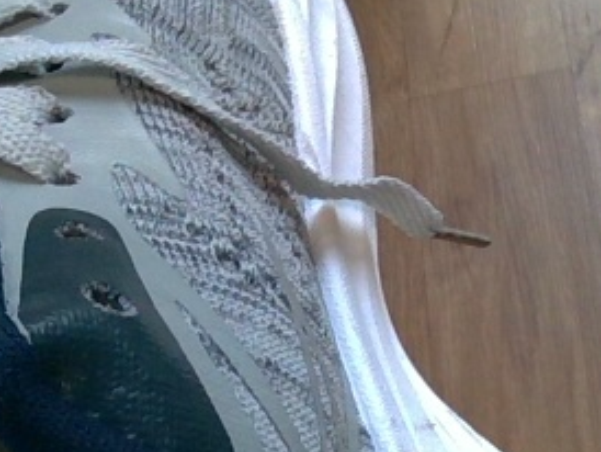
Question: What's the camera's distance to the spot at (38, 270)?
Answer: ~9 centimetres

Question: camera to the spot at (450, 323) distance pls
Answer: ~58 centimetres

Question: Which of the spot at (584, 238) and the spot at (174, 176) is at the front, depth-wise?
Answer: The spot at (174, 176)

Question: distance from camera to the spot at (433, 150)?
Answer: ~65 centimetres

Question: How far is the spot at (540, 330) from me, looking through this camera?
Answer: ~56 centimetres

Question: Along the viewing direction, how far away is the spot at (106, 264)?
Answer: ~9 centimetres

Question: Please determine how far apart the spot at (584, 238) and the spot at (174, 176) are.
Answer: ~51 centimetres

